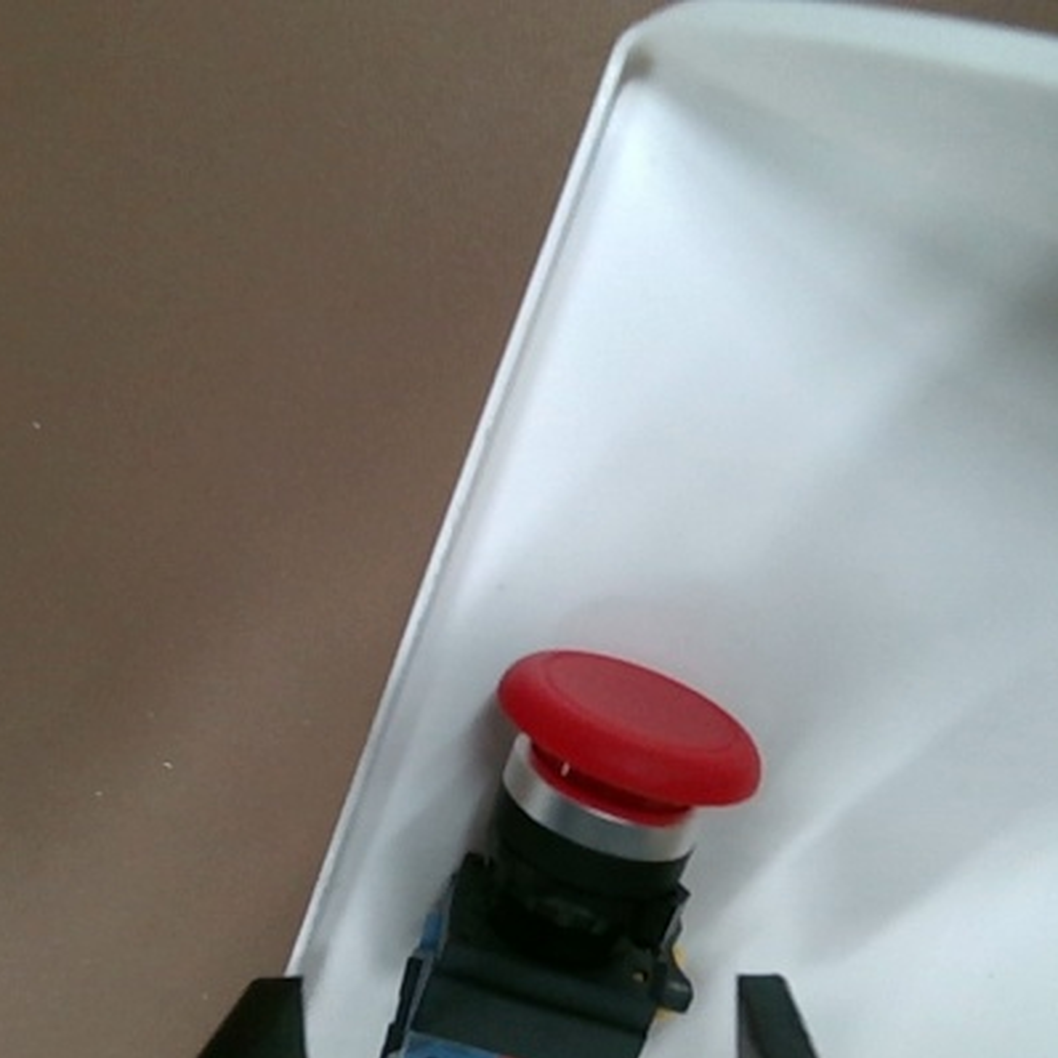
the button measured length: 37 millimeters
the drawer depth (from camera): 158 millimeters
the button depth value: 140 millimeters
